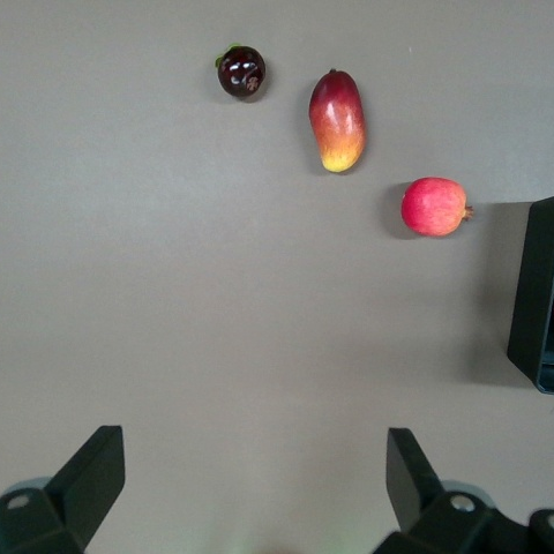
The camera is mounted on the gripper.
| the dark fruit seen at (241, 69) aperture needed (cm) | 6 |
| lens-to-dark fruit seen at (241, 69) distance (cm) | 55 |
